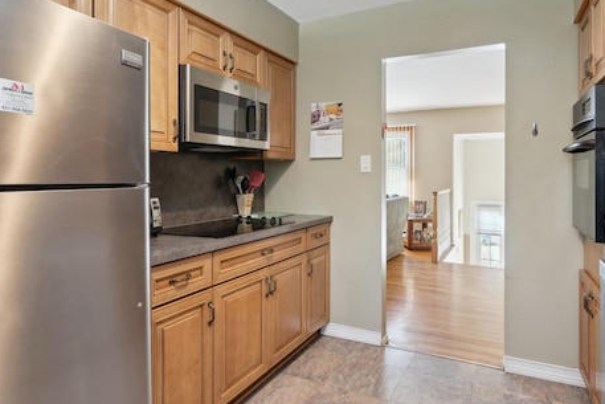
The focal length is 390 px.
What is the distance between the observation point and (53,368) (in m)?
1.03

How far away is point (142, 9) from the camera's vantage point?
1.76 m

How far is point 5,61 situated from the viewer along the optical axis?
2.93ft

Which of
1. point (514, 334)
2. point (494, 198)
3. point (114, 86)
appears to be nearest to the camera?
point (114, 86)

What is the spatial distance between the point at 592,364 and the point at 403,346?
1.18 metres

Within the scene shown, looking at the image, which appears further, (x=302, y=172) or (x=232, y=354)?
(x=302, y=172)

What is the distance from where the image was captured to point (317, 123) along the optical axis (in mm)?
2909

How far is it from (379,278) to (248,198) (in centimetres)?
110

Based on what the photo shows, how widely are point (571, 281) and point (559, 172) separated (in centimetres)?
62

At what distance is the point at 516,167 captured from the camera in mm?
2264

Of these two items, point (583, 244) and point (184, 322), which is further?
point (583, 244)

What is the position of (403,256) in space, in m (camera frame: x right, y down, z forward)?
(1.51, 0.79, 5.75)

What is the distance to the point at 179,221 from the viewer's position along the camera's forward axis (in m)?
2.43

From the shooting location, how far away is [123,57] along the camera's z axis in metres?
1.15

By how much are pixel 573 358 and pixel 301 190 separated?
79.1 inches

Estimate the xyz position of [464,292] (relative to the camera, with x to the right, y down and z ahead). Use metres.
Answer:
(1.64, 0.90, 3.92)

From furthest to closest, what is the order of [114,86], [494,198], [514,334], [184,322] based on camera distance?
1. [494,198]
2. [514,334]
3. [184,322]
4. [114,86]

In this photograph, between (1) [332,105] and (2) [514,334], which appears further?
(1) [332,105]

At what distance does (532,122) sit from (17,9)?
7.93ft

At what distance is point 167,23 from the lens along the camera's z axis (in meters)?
1.89

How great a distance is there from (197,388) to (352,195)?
5.17 ft

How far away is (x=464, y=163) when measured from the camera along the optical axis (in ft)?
26.5

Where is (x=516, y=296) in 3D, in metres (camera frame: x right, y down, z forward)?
(1.30, 0.56, 2.32)
